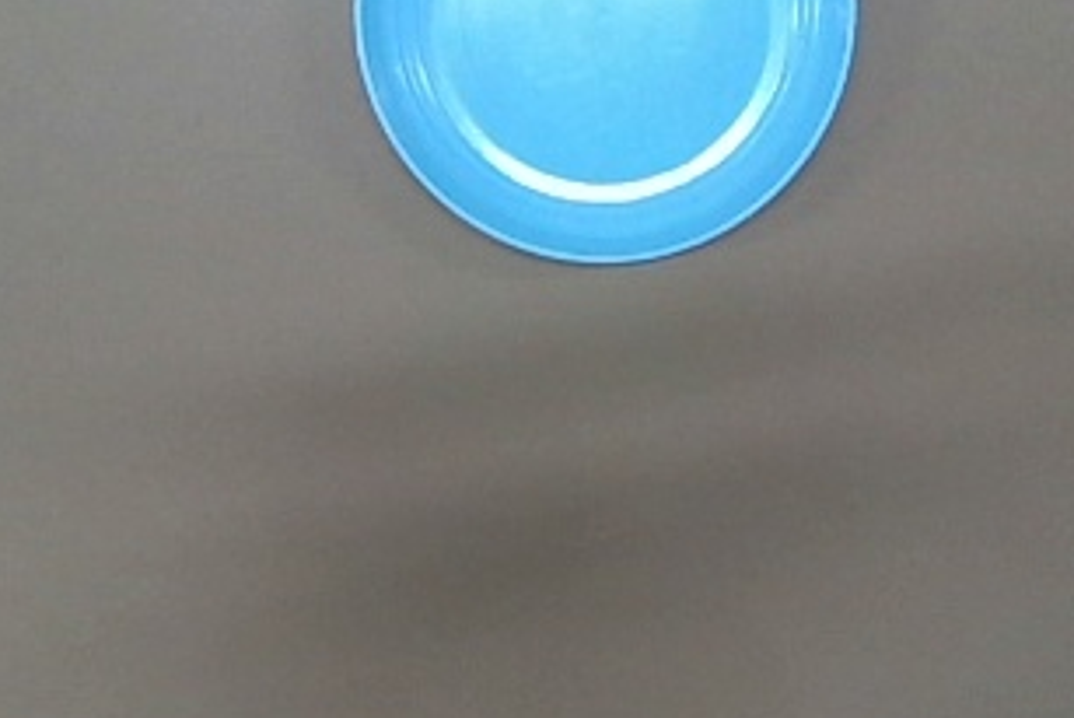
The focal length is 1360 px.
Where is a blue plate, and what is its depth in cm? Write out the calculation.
Pixel: (603, 5)
Edges: (355, 10), (855, 10)
Apparent size = 855 - 355 = 500 px
Real size ≈ 19.9 cm
Distance = focal length * real size / apparent size = 1360 * 19.9 / 500 = 54.1 cm
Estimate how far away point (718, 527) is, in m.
0.594
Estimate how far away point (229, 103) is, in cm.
56.4
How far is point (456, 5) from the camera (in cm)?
55.2
